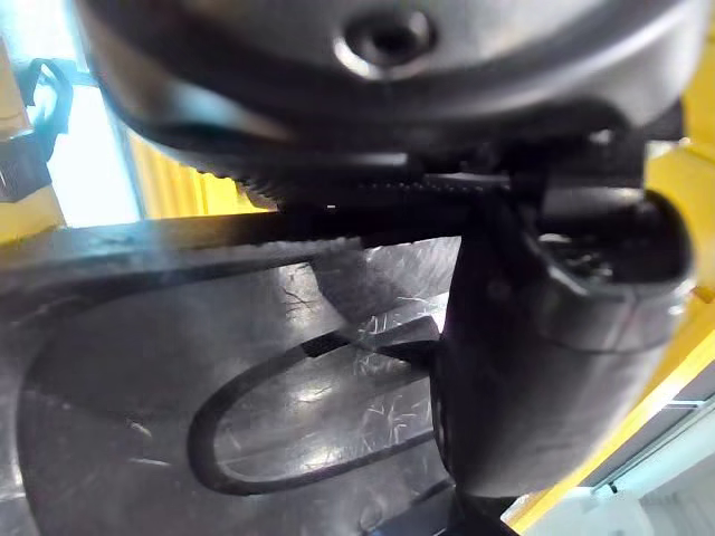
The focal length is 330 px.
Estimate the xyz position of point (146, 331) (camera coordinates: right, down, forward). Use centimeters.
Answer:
(-4.6, 0.9, 6.8)

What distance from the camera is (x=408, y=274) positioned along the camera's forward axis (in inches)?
3.57

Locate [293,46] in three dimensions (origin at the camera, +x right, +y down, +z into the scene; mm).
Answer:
(-10, -30, 41)

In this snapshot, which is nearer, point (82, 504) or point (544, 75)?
point (544, 75)

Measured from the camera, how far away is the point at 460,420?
0.071 metres

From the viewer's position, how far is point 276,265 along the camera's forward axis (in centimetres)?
7.1

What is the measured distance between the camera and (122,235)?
0.065 meters

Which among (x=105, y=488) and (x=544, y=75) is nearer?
(x=544, y=75)

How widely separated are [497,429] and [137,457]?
0.078 m

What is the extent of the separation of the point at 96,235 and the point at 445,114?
0.067 m

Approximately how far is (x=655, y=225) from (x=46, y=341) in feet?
0.346

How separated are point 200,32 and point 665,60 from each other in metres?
0.060

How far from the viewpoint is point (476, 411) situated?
0.066 metres

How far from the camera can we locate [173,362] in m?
0.073

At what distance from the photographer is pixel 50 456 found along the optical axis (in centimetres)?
6.6

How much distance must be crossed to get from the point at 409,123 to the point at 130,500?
0.330 ft

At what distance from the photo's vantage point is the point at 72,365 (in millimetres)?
64

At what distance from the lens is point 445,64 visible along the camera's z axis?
42 millimetres

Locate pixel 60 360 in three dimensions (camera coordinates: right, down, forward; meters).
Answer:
(-0.059, 0.014, 0.063)

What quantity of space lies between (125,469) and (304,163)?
7.8 centimetres

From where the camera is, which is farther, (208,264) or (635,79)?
(208,264)
